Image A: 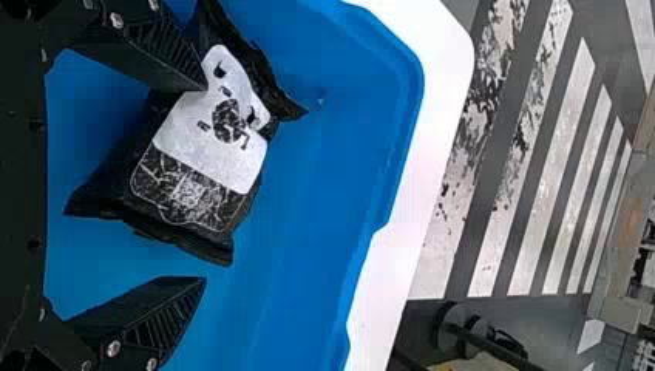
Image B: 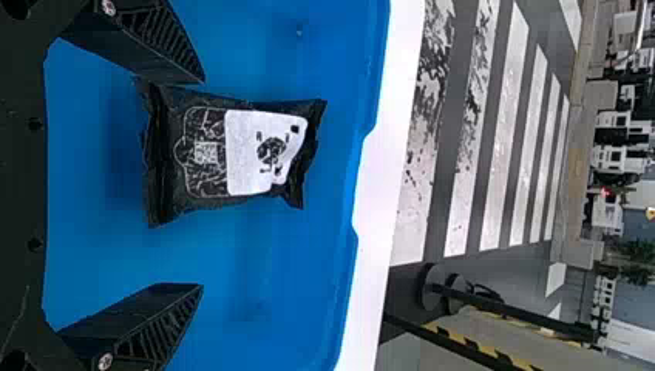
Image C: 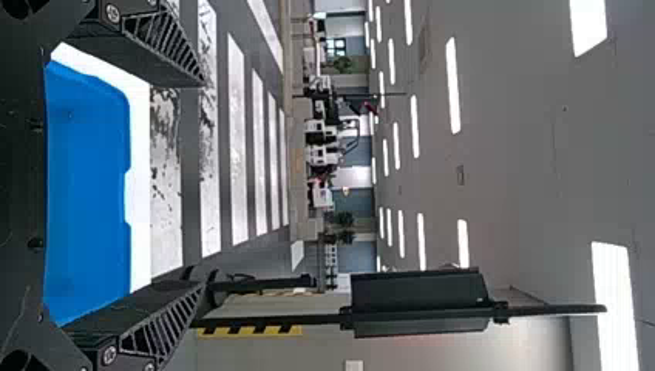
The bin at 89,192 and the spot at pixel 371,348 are 2.35 meters apart.
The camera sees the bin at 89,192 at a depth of 0.49 meters.
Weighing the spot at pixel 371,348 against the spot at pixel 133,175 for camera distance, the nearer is the spot at pixel 133,175.
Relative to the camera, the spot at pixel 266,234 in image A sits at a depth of 0.27 meters.
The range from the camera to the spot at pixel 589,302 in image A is 5.10 meters.
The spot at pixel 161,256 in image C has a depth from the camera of 2.10 meters.
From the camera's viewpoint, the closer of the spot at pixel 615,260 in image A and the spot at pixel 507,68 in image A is the spot at pixel 507,68 in image A.
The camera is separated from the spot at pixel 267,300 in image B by 0.30 meters.
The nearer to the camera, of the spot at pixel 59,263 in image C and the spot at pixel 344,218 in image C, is the spot at pixel 59,263 in image C.
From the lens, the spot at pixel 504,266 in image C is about 3.31 meters away.
